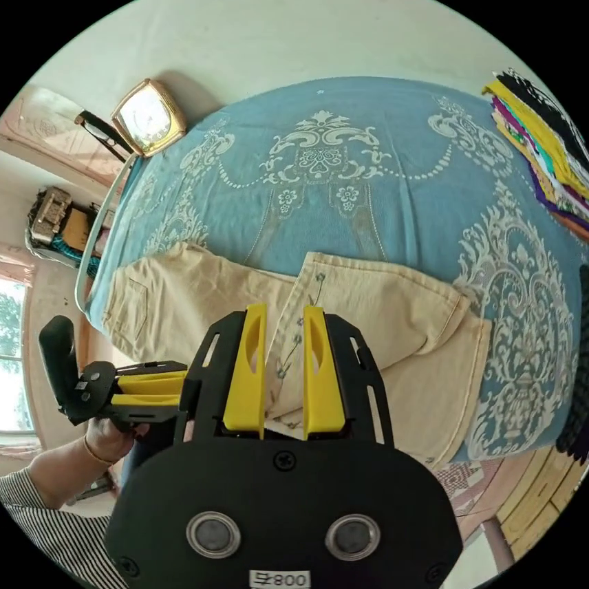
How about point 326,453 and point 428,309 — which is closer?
point 326,453

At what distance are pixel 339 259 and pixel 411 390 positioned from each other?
202 millimetres

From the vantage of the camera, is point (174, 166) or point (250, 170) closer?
point (250, 170)

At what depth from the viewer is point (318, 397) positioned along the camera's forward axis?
0.066 metres

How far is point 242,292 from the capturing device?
311 mm

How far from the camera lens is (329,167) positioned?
12.87 inches

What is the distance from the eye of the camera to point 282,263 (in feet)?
1.015

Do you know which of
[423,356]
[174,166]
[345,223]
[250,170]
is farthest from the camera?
[174,166]

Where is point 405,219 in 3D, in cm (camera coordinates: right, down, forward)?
(17.0, -11.7, 26.1)

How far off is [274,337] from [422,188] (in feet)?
1.130

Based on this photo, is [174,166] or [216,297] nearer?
[216,297]

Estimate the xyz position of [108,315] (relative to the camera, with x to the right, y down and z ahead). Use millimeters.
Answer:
(-588, 51, 436)

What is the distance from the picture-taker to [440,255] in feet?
0.767

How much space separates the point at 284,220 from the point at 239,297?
0.504ft

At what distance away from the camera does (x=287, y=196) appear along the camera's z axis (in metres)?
0.340

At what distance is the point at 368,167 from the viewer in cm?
30.2

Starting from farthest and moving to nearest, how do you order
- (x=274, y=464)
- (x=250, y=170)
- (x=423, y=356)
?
1. (x=250, y=170)
2. (x=423, y=356)
3. (x=274, y=464)

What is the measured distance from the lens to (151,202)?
0.534 meters

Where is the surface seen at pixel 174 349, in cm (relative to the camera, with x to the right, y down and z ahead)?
(-23.7, 10.4, 32.7)

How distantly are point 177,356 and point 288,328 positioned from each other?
233 mm

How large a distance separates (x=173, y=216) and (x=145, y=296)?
0.770ft

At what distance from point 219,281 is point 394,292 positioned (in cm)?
26.8

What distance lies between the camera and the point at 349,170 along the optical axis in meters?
0.312
